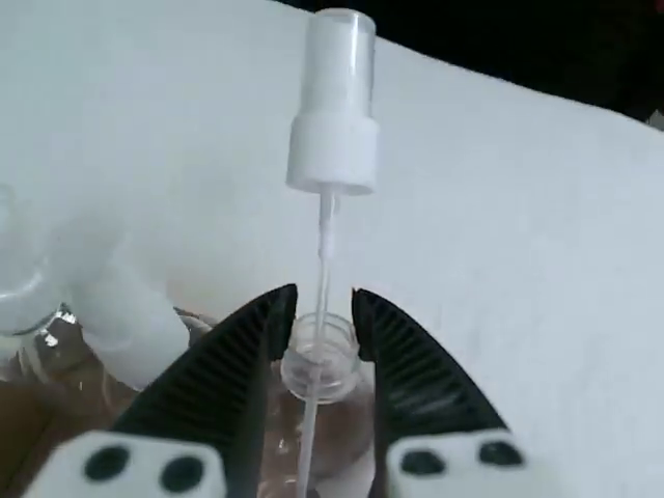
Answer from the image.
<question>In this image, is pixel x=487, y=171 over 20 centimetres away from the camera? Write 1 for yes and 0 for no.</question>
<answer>1</answer>
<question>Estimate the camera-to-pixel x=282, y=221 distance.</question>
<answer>31.2 centimetres</answer>
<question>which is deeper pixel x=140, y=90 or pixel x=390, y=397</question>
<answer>pixel x=140, y=90</answer>
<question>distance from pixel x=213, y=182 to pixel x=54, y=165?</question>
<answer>10.8 centimetres</answer>
